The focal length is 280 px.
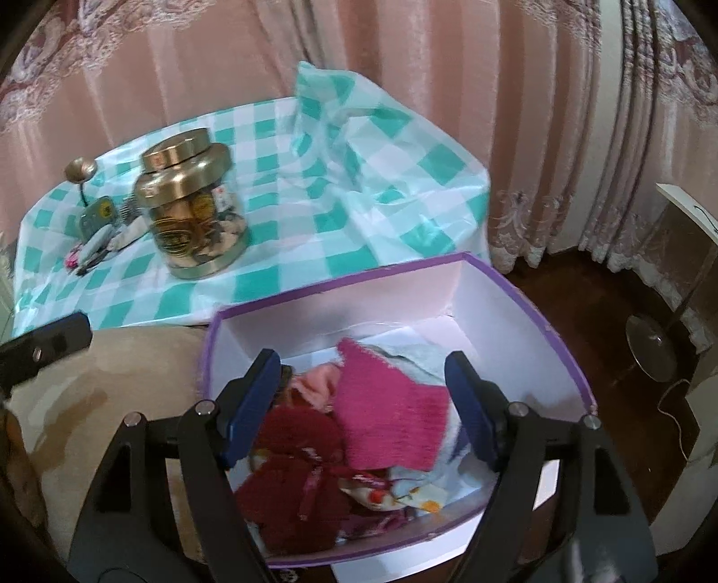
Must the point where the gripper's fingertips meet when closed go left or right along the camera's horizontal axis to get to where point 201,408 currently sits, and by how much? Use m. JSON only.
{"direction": "left", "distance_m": 0.052}

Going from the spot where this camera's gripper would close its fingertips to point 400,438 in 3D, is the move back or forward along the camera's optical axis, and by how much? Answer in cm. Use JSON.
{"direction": "forward", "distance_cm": 6.6}

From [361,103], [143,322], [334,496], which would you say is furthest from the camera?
[361,103]

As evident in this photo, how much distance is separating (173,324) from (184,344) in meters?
0.05

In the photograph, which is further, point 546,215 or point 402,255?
point 546,215

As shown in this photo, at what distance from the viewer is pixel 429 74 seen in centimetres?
51.5

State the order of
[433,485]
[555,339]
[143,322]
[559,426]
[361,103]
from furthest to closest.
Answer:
[361,103] > [143,322] > [555,339] > [433,485] > [559,426]

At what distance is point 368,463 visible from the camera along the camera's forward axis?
190 mm

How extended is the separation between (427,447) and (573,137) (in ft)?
3.51

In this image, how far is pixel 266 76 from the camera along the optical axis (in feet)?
1.85

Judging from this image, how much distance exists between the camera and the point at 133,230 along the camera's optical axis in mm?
397

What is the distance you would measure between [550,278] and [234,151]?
1439 mm

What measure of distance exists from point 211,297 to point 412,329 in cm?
26.4

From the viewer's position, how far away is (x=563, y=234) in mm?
1103

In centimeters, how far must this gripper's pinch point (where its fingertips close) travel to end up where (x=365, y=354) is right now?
13.2

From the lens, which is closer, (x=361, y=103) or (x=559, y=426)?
(x=559, y=426)

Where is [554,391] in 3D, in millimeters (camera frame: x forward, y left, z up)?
(214, -194, -113)

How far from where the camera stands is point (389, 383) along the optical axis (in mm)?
232

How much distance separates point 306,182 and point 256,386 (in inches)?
19.27

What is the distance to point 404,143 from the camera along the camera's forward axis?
1.283 feet

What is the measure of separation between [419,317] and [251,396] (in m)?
0.32

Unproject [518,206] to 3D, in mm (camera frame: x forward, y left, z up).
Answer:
(863, -563, 266)

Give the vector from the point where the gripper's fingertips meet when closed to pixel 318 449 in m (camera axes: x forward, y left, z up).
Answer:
(0.056, 0.036, -0.095)

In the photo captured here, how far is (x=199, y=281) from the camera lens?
306 millimetres

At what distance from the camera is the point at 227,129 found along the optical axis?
0.59 metres

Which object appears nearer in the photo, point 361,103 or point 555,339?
point 555,339

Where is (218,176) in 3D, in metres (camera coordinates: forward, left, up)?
(0.266, 0.163, 0.117)
